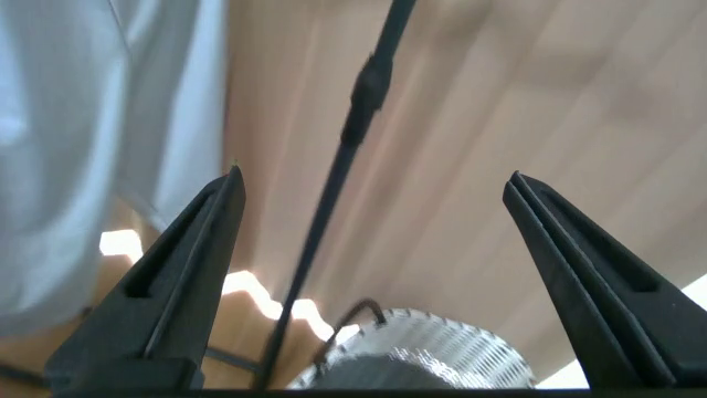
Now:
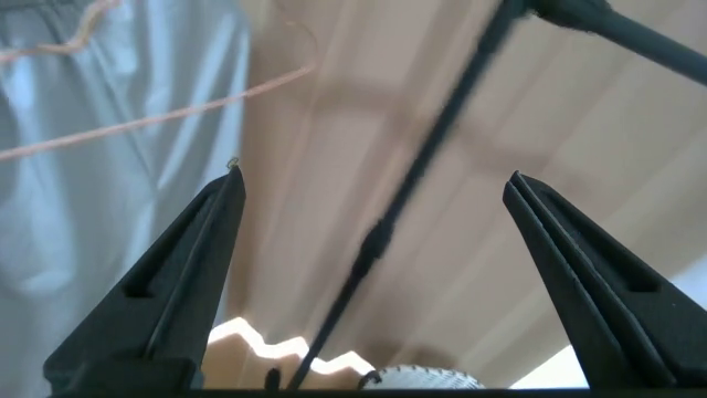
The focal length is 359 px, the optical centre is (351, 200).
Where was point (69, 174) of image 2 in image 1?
out of view
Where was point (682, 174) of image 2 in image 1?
out of view
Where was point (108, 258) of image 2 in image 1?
[69, 128]
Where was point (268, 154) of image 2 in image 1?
[269, 39]
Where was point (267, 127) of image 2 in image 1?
[266, 0]
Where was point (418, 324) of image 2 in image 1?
[443, 287]
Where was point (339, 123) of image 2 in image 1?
out of view
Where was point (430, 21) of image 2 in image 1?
out of view
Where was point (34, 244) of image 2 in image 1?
out of view
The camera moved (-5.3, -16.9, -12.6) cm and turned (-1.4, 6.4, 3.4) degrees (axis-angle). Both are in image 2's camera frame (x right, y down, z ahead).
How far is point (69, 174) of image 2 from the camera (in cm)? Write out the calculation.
In image 1: out of view, so can't triangulate
Estimated depth: about 42.9 cm
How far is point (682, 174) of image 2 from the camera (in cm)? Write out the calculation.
In image 1: out of view, so can't triangulate
Estimated depth: about 63.2 cm
